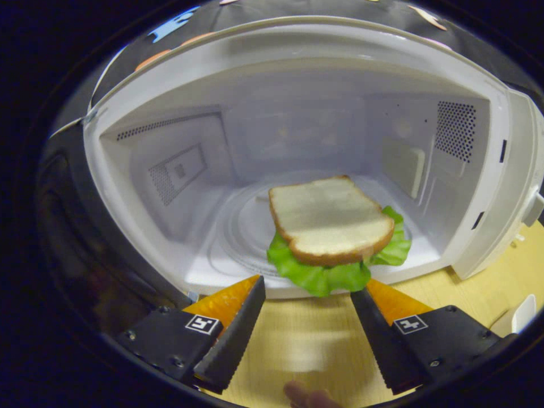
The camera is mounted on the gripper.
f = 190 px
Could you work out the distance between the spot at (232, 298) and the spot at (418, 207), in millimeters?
I'd say 229 mm.
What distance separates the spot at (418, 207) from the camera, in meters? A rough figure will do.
Looks like 0.17 m.
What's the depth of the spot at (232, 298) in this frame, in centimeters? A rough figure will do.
Close to 11 cm.
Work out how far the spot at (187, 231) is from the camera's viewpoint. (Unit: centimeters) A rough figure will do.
That's 21 cm.
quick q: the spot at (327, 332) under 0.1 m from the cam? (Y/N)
N
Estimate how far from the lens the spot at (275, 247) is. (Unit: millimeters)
About 170 mm from the camera.
